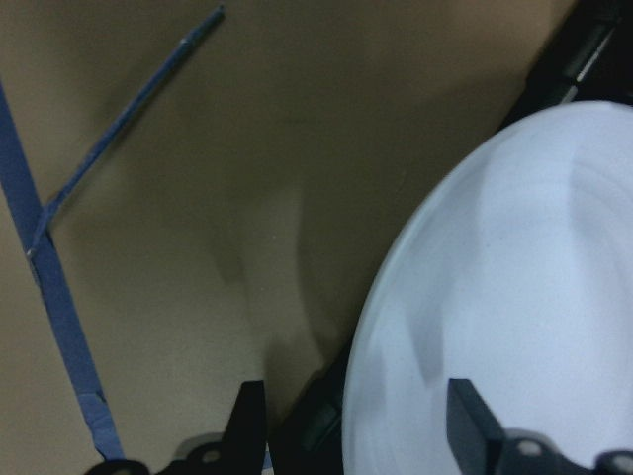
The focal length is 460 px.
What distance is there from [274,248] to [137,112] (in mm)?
71

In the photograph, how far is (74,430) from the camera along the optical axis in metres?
0.19

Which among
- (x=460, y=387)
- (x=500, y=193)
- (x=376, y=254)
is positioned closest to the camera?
(x=460, y=387)

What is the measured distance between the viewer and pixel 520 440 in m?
0.11

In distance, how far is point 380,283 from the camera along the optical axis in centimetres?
15.7

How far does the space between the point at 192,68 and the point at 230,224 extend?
0.190 feet

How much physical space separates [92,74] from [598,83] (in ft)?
0.62

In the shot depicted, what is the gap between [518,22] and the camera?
18.3 cm

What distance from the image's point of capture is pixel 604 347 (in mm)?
218

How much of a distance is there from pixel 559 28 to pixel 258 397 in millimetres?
183

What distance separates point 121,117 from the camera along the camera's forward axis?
0.16m

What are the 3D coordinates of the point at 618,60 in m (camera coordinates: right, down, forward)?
(0.117, -0.070, 0.184)

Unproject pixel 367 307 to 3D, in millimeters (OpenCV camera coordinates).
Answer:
(15, 24, 158)

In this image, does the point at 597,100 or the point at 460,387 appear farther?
the point at 597,100

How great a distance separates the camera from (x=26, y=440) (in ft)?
0.61

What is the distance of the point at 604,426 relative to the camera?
0.22 meters

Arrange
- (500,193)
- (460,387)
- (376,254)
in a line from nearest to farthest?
(460,387)
(500,193)
(376,254)

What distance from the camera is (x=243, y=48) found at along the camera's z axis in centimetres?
16.1

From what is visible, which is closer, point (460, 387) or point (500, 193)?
point (460, 387)

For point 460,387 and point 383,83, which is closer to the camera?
point 460,387

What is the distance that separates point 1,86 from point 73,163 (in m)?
0.03

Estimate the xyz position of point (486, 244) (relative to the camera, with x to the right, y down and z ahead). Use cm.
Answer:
(6.5, 0.4, 18.7)
